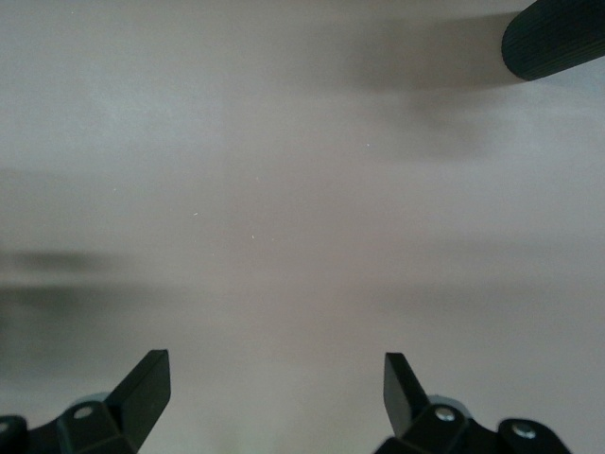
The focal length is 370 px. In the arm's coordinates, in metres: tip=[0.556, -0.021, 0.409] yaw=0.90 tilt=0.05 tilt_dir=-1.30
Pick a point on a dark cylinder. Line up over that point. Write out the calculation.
Dark cylinder: pixel (558, 35)
Where the gripper would land: (302, 226)
Gap right in the image ≈ 0.278 m
Gap up in the image ≈ 0.227 m
Image right, in the arm's axes = (cos(yaw), sin(yaw)) = (cos(0.90), sin(0.90)) = (0.622, 0.783)
Image up, in the arm's axes = (-sin(yaw), cos(yaw)) = (-0.783, 0.622)
Move = gap right × image right + gap up × image up = 0.278 × (0.622, 0.783) + 0.227 × (-0.783, 0.622) = (-0.005, 0.359) m
Target = tip + move = (0.556, -0.021) + (-0.005, 0.359) = (0.551, 0.338) m
Distance to move = √((-0.005)² + 0.359²) = 0.359 m
Lined up before the move (within 0.02 m)? 0.359 ≥ 0.02, so no
